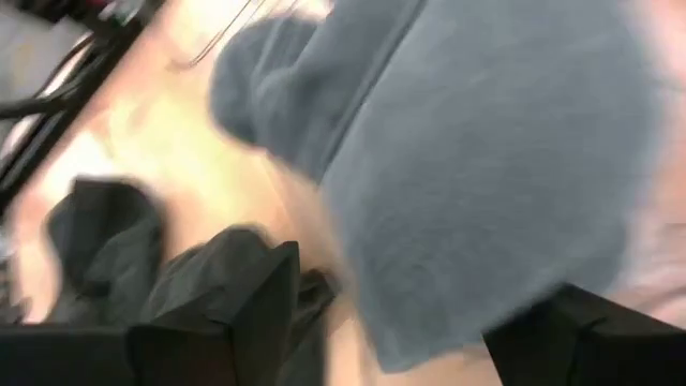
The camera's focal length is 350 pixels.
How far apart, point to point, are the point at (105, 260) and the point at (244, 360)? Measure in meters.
0.404 meters
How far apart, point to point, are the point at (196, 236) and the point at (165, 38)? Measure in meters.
0.345 meters
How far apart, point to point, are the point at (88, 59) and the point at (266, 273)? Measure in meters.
0.680 meters
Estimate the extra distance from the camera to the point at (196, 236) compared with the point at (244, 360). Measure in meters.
0.300 meters
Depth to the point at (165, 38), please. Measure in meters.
0.523 meters
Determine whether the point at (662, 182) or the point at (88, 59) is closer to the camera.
the point at (662, 182)
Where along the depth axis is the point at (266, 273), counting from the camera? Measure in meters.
0.079 meters
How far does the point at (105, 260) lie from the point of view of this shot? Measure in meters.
0.381 meters
